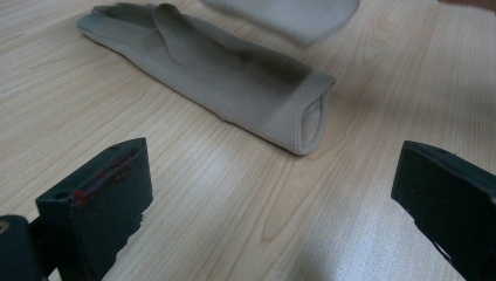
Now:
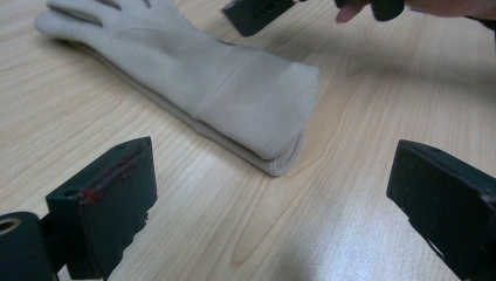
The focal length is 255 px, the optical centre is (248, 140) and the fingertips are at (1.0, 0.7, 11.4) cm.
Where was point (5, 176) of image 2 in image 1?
[43, 163]
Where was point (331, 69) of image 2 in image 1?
[347, 57]
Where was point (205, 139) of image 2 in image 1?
[229, 125]
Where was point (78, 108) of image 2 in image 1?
[106, 99]
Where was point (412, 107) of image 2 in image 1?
[431, 91]
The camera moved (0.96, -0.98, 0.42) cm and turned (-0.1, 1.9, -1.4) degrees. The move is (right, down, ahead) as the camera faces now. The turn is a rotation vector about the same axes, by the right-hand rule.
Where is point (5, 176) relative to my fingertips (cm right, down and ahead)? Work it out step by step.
Match in image 1: (43, 163)
Lens distortion: small
Without the rotation = (43, 163) rotated by (0.1, -1.9, 1.4) degrees = (28, 158)
Disparity in x = 28 − 5 = 23 px
Pixels from centre = 28 − 248 = -220 px
Depth = (focal length × move right − pixels from centre × move ahead) ÷ disparity = (255 × 0.96 − (-220) × 0.42) ÷ 23 = (244.8 − (-92.4)) ÷ 23 = 337.2 ÷ 23 = 14.7 cm
Right of the camera = (x − centre x) × depth ÷ focal length = (5 − 248) × 14.7 ÷ 255 = -14.0 cm
Down from the camera = (y − centre y) × depth ÷ focal length = (176 − 140) × 14.7 ÷ 255 = 2.1 cm
From the fingertips = (right, down, depth) − fingertips = (-14.0, 2.1, 14.7) − (1.0, 0.7, 11.4) = (-15.0, 1.4, 3.3) cm
Between the fingers? no
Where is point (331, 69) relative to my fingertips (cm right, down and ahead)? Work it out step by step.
Match in image 1: (347, 57)
Lens distortion: small
Without the rotation = (347, 57) rotated by (0.1, -1.9, 1.4) degrees = (339, 60)
Disparity in y = 60 − 69 = -9 px, too small to triangulate
Estimated depth ≈ 23.4 cm
Right of the camera = (x − centre x) × depth ÷ focal length = (331 − 248) × 23.4 ÷ 255 = 7.6 cm
Down from the camera = (y − centre y) × depth ÷ focal length = (69 − 140) × 23.4 ÷ 255 = -6.5 cm
From the fingertips = (right, down, depth) − fingertips = (7.6, -6.5, 23.4) − (1.0, 0.7, 11.4) = (6.6, -7.2, 12.0) cm
Between the fingers? no
